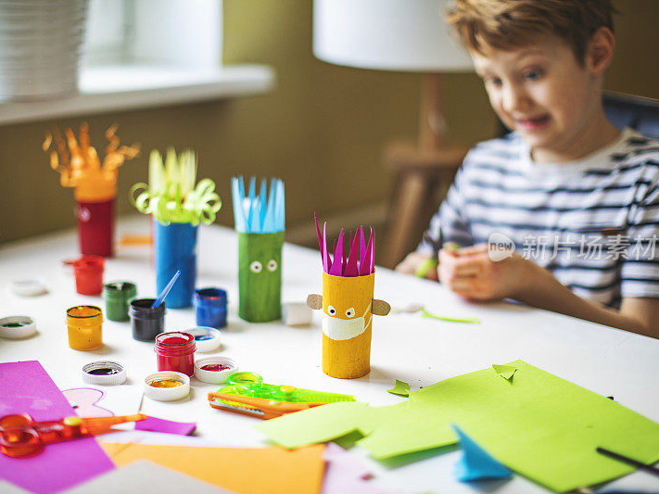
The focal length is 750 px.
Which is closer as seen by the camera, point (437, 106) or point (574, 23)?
point (574, 23)

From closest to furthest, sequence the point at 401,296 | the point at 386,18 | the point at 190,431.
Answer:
the point at 190,431 < the point at 401,296 < the point at 386,18

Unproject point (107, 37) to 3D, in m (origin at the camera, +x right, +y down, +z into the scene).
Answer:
(-0.51, -0.48, 1.71)

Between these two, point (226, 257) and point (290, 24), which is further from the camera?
point (290, 24)

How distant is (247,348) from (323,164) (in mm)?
1314

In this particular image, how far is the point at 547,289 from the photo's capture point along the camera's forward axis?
1.11 meters

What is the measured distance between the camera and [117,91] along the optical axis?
4.82 ft

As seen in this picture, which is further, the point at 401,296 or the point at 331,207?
the point at 331,207

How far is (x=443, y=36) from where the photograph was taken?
1.58 meters

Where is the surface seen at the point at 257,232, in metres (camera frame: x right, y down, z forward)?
(-0.10, -0.02, 1.01)

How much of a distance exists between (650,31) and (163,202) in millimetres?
1675

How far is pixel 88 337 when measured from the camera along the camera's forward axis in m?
0.91

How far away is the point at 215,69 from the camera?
1757 millimetres

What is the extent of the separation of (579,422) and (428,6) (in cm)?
106

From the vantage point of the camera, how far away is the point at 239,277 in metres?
1.02

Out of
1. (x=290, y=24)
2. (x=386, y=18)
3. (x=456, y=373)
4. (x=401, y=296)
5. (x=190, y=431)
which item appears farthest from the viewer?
(x=290, y=24)

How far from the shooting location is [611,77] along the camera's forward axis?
2236 millimetres

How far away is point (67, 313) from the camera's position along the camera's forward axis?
0.93 metres

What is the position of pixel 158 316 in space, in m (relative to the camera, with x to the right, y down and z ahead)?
(-0.22, 0.09, 0.94)

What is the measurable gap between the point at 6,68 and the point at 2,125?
16 cm

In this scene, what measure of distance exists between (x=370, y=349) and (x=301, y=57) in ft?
4.28

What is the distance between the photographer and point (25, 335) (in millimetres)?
942

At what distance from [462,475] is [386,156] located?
1733 mm
